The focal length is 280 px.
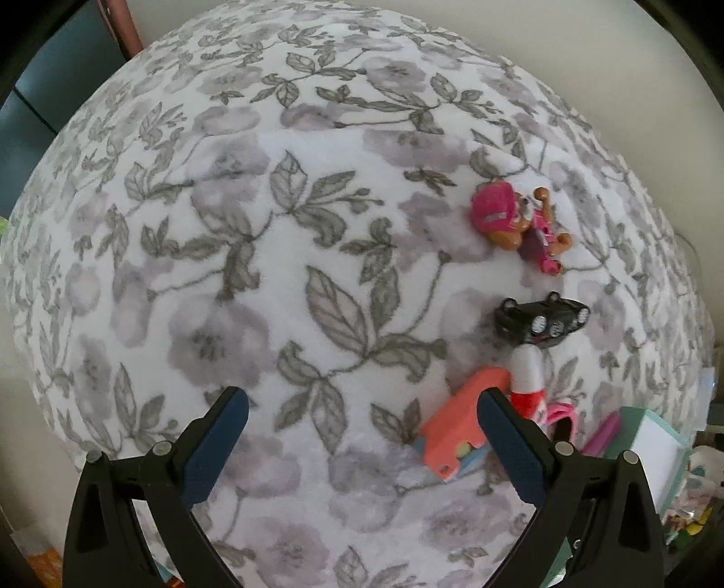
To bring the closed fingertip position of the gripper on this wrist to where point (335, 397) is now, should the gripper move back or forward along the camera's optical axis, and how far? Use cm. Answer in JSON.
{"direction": "forward", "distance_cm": 1.9}

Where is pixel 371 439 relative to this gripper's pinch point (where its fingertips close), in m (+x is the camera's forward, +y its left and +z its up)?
(0.017, -0.006, -0.039)

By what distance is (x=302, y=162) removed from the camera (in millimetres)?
166

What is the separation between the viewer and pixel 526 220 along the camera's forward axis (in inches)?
5.75

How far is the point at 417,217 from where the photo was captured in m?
0.168

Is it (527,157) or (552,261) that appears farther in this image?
(527,157)

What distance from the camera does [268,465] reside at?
0.140 metres

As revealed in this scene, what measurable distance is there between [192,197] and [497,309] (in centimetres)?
21.9

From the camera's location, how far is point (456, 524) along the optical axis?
0.140 m

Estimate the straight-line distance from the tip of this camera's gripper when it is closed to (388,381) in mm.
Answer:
28

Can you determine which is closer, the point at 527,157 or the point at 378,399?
the point at 378,399

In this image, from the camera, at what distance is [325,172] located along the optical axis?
0.167 metres

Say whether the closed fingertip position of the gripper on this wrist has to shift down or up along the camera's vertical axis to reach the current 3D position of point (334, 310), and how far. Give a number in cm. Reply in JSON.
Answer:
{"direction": "up", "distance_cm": 3.5}

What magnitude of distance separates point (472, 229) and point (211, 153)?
196 mm

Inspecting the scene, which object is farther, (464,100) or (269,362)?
(464,100)

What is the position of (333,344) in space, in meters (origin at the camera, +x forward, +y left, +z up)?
(0.154, 0.015, -0.019)

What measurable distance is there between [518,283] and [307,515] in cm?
20.5

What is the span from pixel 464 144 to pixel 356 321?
0.148m

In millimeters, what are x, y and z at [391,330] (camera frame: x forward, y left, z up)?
(157, -17, -11)

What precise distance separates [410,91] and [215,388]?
0.280m

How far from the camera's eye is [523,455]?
67 mm

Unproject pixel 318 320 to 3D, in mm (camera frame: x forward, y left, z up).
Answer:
(155, 24, -6)

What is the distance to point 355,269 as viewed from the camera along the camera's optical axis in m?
0.161

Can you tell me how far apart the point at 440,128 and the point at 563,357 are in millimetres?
200

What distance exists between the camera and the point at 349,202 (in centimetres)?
16.6
